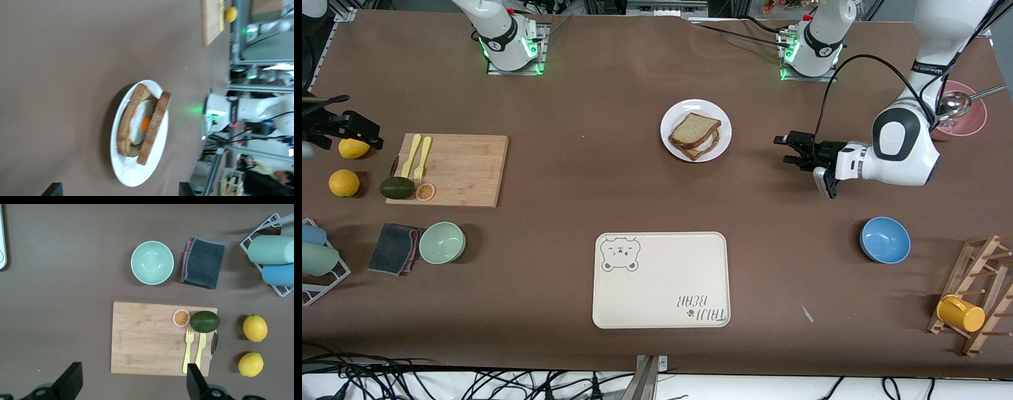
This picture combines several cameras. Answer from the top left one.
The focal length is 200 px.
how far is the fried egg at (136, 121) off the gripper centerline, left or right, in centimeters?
It comes to 1.6 centimeters right.

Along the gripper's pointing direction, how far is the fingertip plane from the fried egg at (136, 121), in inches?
8.1 inches along the approach axis.

